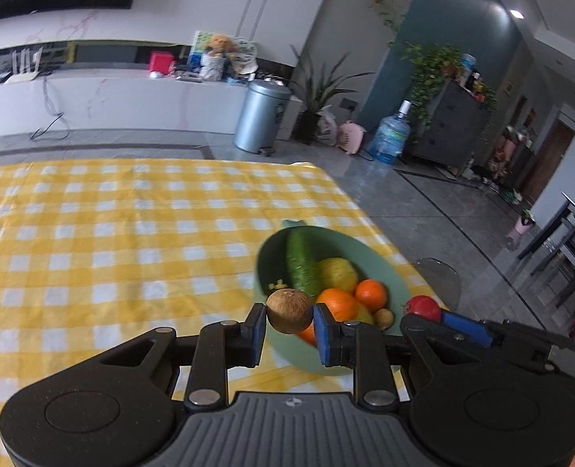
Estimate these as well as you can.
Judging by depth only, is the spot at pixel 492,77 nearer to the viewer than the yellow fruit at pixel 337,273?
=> no
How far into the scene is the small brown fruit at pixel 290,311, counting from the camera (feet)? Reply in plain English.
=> Looks like 0.5 feet.
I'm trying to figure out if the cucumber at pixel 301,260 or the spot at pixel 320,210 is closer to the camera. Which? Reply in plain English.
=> The cucumber at pixel 301,260 is the nearer one.
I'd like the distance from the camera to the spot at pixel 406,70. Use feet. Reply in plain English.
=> Around 7.5 feet.
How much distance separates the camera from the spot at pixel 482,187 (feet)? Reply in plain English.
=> It's 11.9 feet away.
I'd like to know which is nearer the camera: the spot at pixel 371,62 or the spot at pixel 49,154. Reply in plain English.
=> The nearer one is the spot at pixel 49,154.
